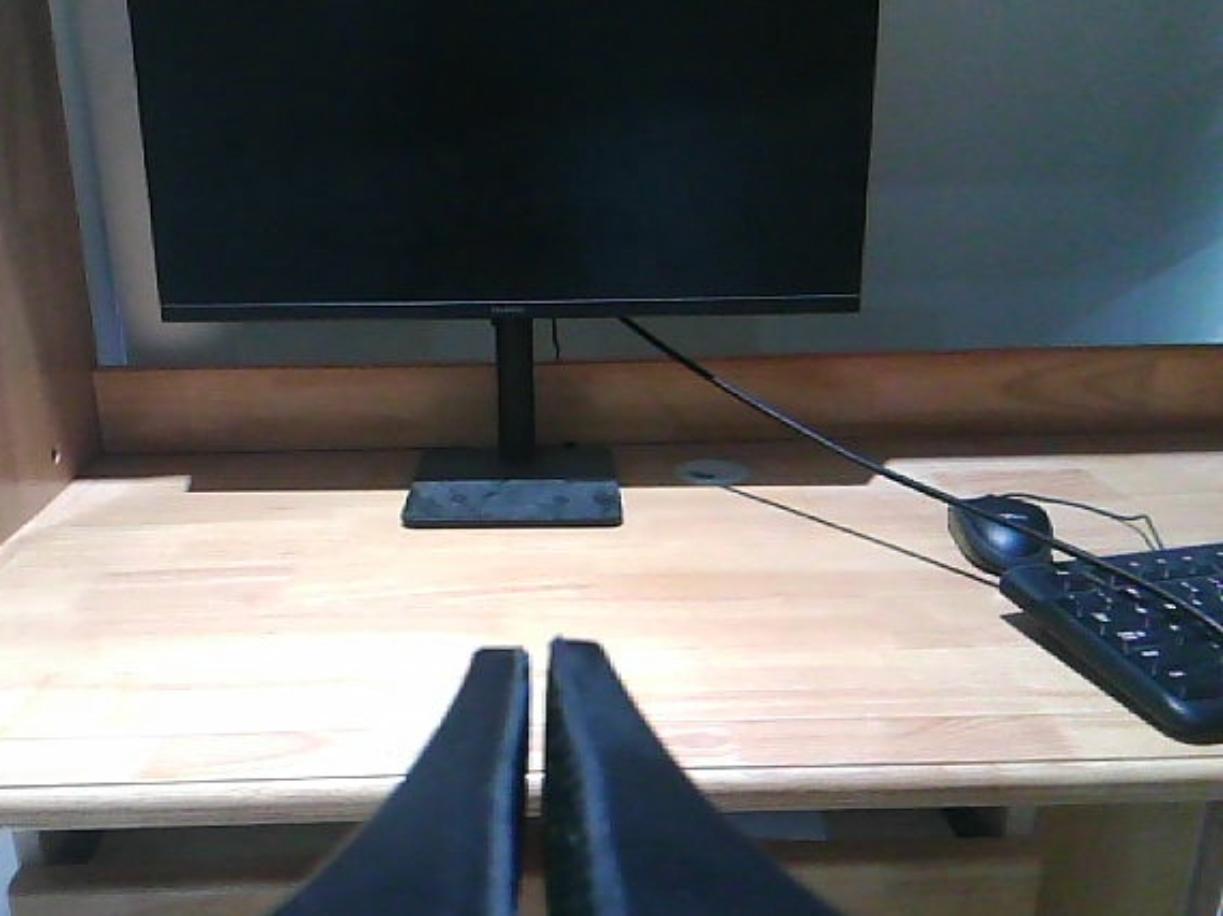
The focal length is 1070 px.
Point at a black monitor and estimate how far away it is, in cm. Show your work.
Position in the image: (501, 147)
Endpoints: (153, 250), (862, 250)
Size in the image = 862 - 153 = 709 px
Physical size: about 53.1 cm
Depth = focal length * physical size / size in the image = 1070 * 53.1 / 709 = 80.1 cm
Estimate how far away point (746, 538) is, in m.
0.79
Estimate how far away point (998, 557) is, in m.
0.73
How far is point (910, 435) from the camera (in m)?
1.01
